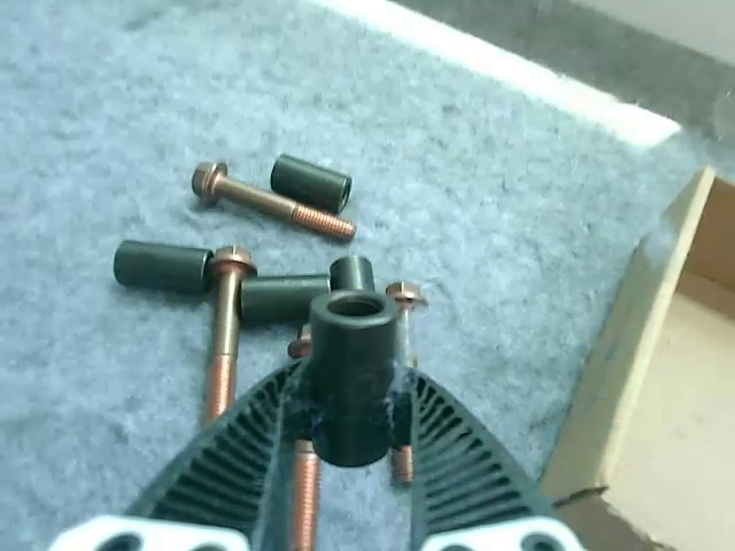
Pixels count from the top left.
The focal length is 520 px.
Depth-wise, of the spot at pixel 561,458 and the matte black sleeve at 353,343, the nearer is the matte black sleeve at 353,343.
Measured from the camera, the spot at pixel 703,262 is 0.244 m away.
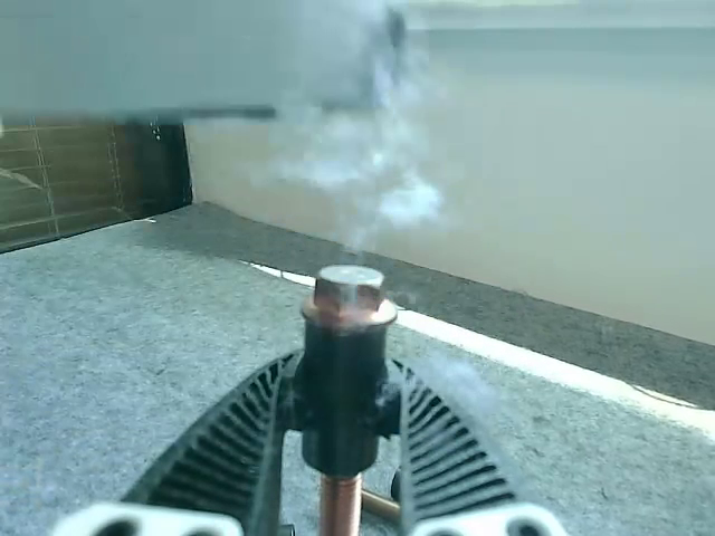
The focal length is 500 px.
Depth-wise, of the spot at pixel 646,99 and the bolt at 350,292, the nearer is the bolt at 350,292.
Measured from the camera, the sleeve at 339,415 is 0.108 m away.
